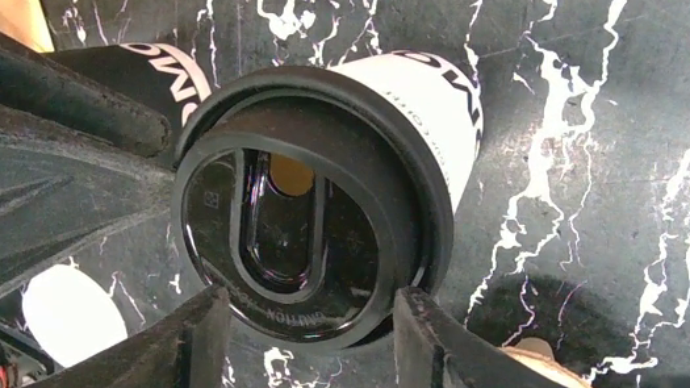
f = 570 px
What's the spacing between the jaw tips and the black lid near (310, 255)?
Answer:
~12mm
